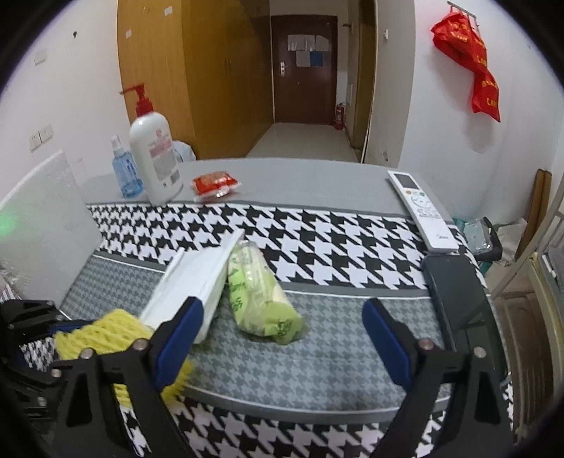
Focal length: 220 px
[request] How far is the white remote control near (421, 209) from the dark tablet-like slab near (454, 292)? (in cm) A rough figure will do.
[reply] 13 centimetres
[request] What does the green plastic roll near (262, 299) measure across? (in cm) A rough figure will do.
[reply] 4 centimetres
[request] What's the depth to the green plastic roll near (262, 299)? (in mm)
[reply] 149 millimetres
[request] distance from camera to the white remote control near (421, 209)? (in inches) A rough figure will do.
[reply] 10 inches
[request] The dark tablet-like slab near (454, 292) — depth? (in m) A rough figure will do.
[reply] 0.16 metres
